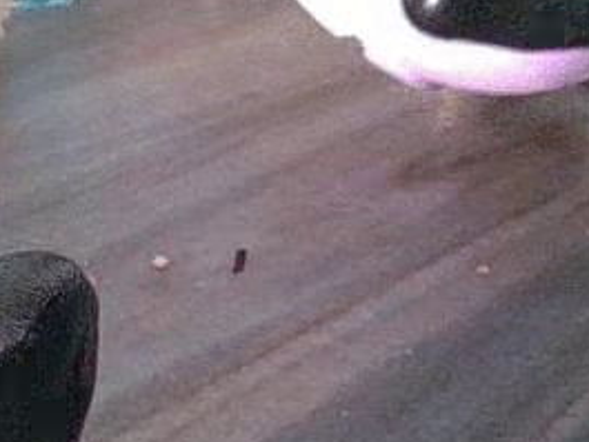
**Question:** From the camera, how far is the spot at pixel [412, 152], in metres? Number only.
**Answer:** 0.300

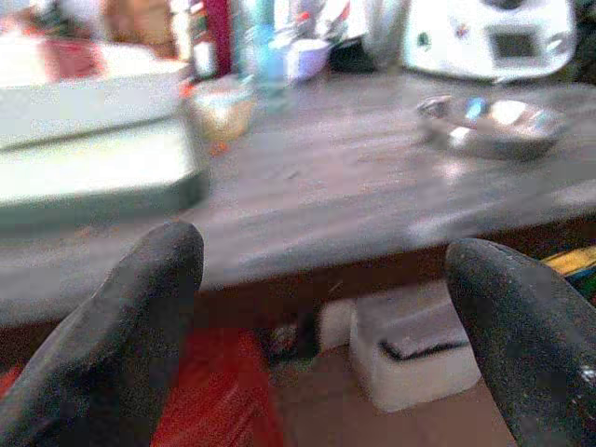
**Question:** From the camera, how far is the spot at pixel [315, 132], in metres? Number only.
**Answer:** 0.441

